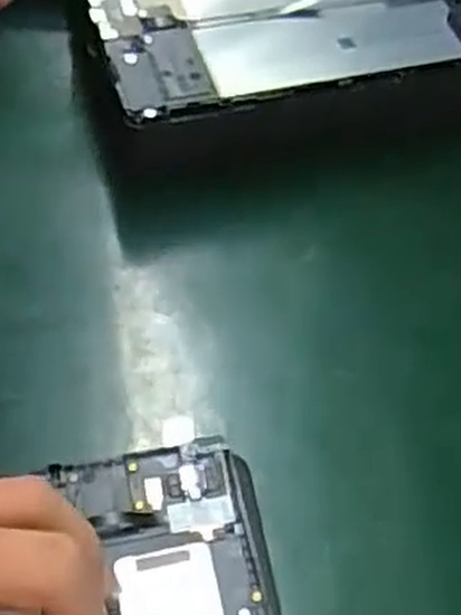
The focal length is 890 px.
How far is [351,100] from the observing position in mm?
414

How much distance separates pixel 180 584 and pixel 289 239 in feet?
0.553

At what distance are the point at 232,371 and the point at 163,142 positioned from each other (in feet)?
0.362

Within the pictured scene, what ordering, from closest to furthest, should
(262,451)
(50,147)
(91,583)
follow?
(91,583)
(262,451)
(50,147)

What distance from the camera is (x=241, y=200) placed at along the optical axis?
41.8 cm

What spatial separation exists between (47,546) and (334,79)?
261 millimetres

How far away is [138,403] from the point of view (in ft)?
1.232

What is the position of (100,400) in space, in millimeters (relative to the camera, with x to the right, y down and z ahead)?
(-55, 39, 375)

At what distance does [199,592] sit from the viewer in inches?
12.13

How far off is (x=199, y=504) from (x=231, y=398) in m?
0.067

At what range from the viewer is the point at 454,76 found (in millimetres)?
427

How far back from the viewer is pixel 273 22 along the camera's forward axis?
447 millimetres

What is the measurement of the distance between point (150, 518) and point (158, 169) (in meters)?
0.171

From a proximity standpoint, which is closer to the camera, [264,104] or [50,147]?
[264,104]

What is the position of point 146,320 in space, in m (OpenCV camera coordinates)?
(-0.038, 0.006, 0.398)

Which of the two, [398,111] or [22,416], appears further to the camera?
[398,111]

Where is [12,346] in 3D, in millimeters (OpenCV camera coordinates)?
(-92, 16, 378)

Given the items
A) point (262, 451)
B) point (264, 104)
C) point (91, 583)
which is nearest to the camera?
point (91, 583)

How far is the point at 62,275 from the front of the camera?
1.315 ft

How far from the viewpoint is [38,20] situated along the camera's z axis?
520mm

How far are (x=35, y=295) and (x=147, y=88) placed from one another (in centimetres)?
10.6

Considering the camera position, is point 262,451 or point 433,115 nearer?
point 262,451

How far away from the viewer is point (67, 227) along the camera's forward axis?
0.418 meters
